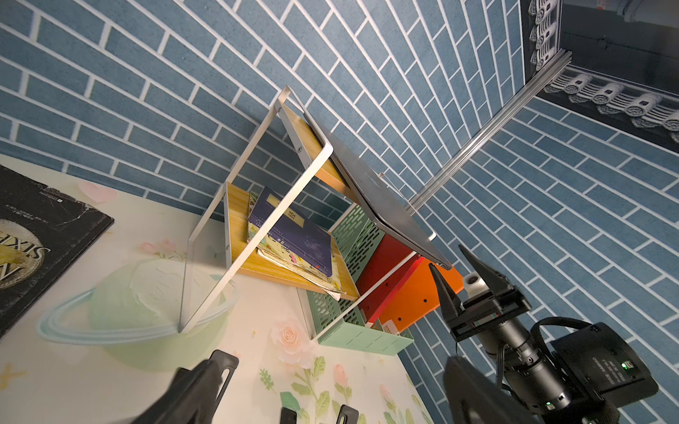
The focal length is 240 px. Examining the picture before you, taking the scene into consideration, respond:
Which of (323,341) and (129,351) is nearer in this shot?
(129,351)

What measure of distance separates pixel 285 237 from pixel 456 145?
705 mm

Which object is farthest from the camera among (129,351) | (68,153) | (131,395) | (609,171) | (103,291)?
(609,171)

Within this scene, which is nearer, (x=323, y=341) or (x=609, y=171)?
(x=323, y=341)

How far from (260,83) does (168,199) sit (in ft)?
1.07

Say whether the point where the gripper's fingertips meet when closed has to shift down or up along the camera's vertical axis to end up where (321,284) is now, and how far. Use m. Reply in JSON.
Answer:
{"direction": "down", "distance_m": 0.048}

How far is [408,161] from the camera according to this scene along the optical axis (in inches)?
31.05

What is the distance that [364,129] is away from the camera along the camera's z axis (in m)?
0.64

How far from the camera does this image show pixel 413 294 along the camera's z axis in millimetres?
692

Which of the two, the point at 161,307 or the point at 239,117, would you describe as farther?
the point at 239,117

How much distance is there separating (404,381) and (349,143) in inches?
26.73

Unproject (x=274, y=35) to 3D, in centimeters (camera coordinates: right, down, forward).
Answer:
(-10.4, -32.6, 43.1)

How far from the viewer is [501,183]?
2.545 feet

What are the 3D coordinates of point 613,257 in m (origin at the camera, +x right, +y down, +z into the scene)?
(0.679, 0.066, 0.573)

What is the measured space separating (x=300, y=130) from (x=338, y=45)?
10.53 inches

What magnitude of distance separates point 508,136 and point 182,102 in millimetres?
937

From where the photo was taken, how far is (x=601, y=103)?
0.66 metres

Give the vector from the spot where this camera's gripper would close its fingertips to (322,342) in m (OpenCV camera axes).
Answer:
(-0.023, 0.210, 0.478)

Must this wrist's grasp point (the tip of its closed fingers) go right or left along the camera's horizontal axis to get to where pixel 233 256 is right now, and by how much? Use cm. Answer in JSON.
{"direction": "left", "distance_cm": 13.8}

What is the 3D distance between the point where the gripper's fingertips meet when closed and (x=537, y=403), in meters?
0.33

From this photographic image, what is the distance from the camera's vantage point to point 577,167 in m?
0.66

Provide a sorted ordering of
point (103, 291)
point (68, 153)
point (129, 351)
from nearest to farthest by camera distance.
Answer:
point (129, 351) → point (103, 291) → point (68, 153)

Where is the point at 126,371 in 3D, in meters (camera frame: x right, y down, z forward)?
(-0.266, 0.174, 0.307)

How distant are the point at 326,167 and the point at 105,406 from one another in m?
0.37

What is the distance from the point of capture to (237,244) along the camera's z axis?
14.18 inches

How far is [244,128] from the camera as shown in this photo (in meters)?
0.52

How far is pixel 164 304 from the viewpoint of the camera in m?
0.39
